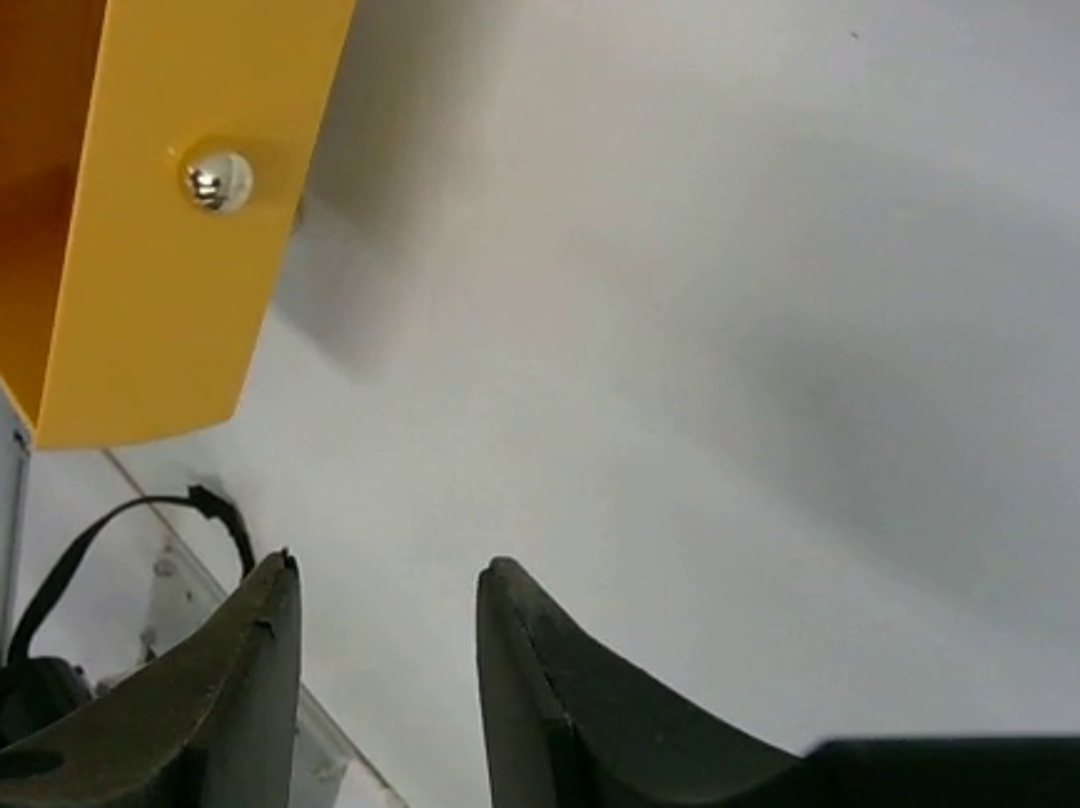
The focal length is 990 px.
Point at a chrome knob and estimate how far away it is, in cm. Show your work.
Position in the image: (220, 180)
Edge pixels: (183, 182), (253, 182)
Apparent span = 253 - 183 = 70 px
True span ~ 2.1 cm
Distance from the camera = focal length * true span / apparent span = 990 * 2.1 / 70 = 29.7 cm
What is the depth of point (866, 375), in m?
0.296
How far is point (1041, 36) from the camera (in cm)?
25.0
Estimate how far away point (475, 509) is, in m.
0.429
